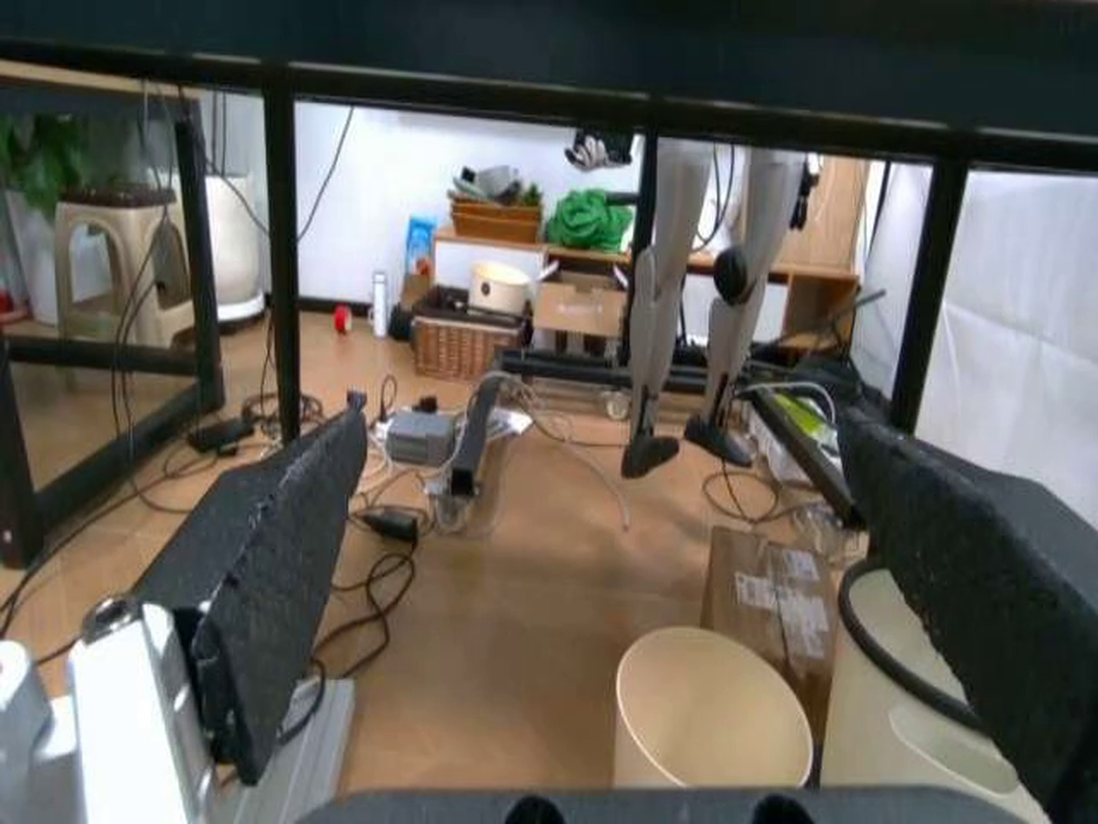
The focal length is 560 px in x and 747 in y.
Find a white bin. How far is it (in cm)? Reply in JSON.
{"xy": [707, 713], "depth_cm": 74.9}
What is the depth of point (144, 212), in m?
1.92
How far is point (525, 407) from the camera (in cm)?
203.6
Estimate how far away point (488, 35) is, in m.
0.25
